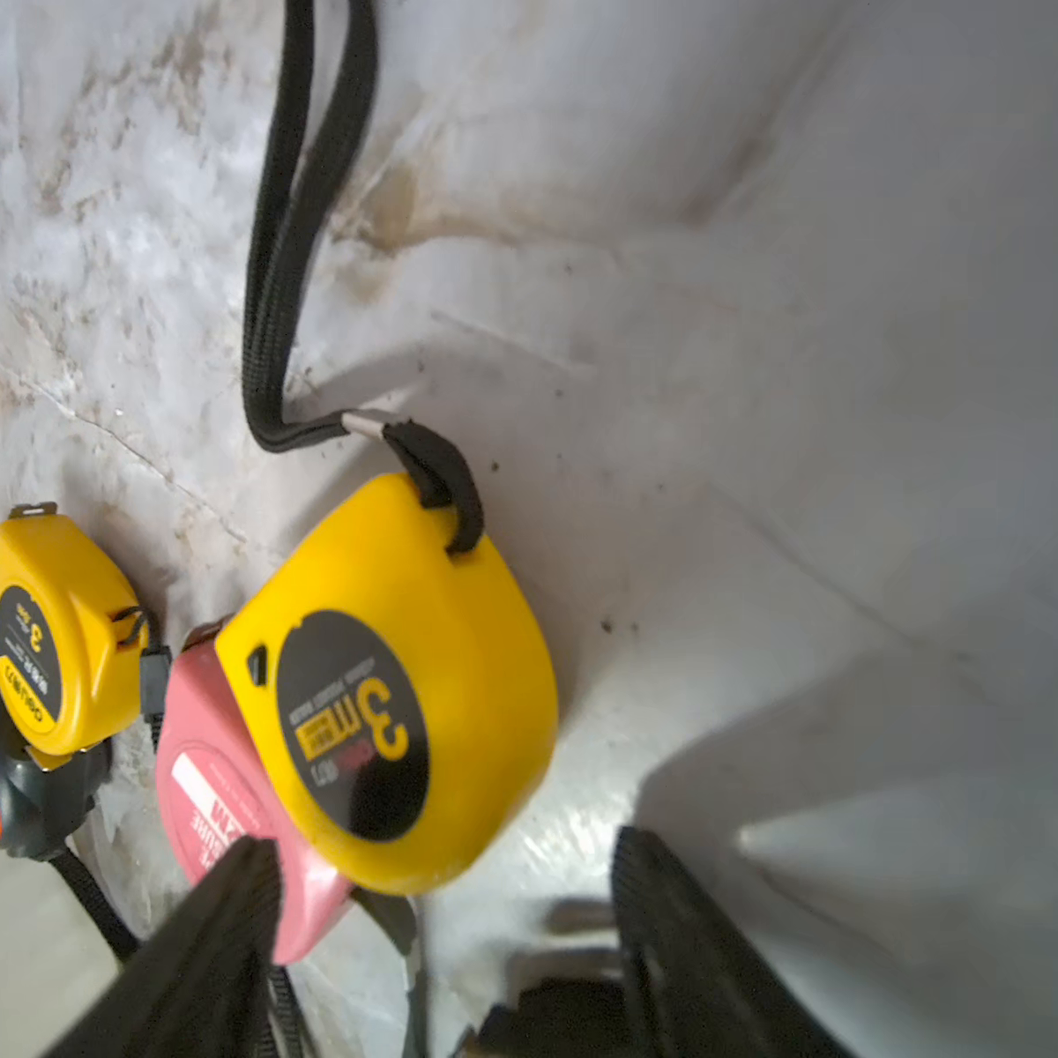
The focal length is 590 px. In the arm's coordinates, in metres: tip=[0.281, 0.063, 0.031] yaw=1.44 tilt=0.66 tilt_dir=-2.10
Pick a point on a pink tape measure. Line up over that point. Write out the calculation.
Pink tape measure: at (219, 804)
Where the gripper would land: (451, 864)
Offset right in the picture ≈ -0.062 m
Offset up in the picture ≈ -0.014 m (measured parallel to the ground, though from here the point appears above the landing spot)
Picture right, in the arm's axes = (cos(yaw), sin(yaw)) = (cos(1.44), sin(1.44)) = (0.130, 0.991)
Picture up, in the arm's axes = (-sin(yaw), cos(yaw)) = (-0.991, 0.130)
Move = offset right × picture right + offset up × picture up = -0.062 × (0.130, 0.991) + (-0.014) × (-0.991, 0.130) = (0.006, -0.063) m
Target = tip + move = (0.281, 0.063) + (0.006, -0.063) = (0.287, 0.000) m
Length of the move = √(0.006² + (-0.063)²) = 0.063 m
Lined up before the move (within 0.02 m)? 0.063 ≥ 0.02, so no
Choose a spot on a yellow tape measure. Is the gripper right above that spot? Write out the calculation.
Yellow tape measure: at (391, 676)
Where the gripper would land: (451, 864)
Offset right in the picture ≈ -0.006 m
Offset up in the picture ≈ 0.032 m
Picture right, in the arm's axes = (cos(yaw), sin(yaw)) = (cos(1.44), sin(1.44)) = (0.130, 0.991)
Picture up, in the arm's axes = (-sin(yaw), cos(yaw)) = (-0.991, 0.130)
Move = offset right × picture right + offset up × picture up = -0.006 × (0.130, 0.991) + 0.032 × (-0.991, 0.130) = (-0.032, -0.002) m
Target = tip + move = (0.281, 0.063) + (-0.032, -0.002) = (0.249, 0.061) m
Length of the move = √((-0.032)² + (-0.002)²) = 0.032 m
Lined up (within 0.02 m)? 0.032 ≥ 0.02, so no
